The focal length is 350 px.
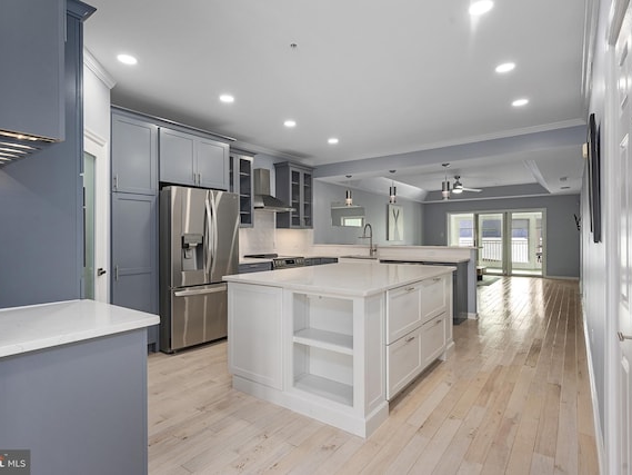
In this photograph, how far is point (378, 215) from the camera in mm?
9891

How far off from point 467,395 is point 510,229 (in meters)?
9.77

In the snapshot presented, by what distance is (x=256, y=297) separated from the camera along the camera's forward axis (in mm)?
2659

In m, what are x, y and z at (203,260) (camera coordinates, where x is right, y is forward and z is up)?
(-1.28, 3.94, -0.27)

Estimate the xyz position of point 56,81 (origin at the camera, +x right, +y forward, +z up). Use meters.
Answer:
(-0.99, 1.31, 0.59)

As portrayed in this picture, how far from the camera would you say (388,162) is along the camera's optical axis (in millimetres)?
6138

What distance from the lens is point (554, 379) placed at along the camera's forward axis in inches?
118

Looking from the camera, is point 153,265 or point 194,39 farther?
point 153,265

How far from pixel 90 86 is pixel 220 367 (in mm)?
2688

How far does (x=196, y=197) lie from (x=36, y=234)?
2308 mm

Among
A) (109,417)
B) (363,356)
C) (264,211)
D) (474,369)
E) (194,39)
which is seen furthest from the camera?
(264,211)

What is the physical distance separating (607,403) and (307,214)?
5.40m

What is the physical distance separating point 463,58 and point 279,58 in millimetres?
1517

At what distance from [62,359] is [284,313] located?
1442mm

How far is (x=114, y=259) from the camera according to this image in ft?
11.0

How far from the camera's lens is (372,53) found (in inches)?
111

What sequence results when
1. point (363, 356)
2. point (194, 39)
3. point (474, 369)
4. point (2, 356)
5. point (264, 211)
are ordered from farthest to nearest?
point (264, 211)
point (474, 369)
point (194, 39)
point (363, 356)
point (2, 356)

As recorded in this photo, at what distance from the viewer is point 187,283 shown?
148 inches

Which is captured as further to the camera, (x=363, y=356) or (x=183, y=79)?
(x=183, y=79)

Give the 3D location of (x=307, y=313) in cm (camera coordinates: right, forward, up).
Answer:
(-7, 274, -59)

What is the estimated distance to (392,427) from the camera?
88.3 inches

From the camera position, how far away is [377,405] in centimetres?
228
